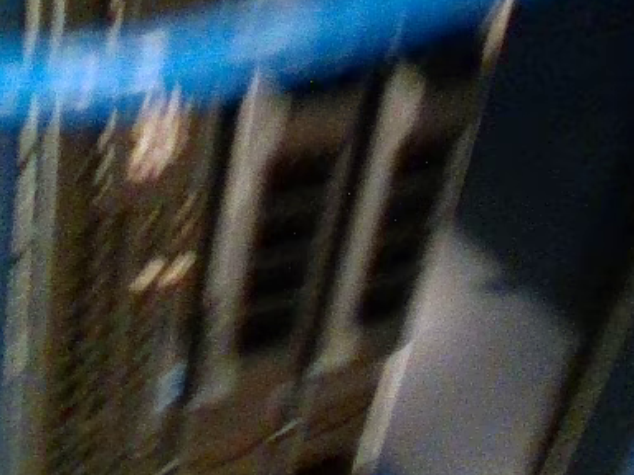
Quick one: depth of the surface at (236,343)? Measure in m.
Close to 0.194 m.
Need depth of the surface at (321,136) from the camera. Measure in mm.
I'd estimate 173 mm.
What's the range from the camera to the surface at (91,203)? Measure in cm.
Its depth is about 16.5 cm.
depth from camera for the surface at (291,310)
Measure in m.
It's roughly 0.196 m from the lens.
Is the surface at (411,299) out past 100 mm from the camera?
yes
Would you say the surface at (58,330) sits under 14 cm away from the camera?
no
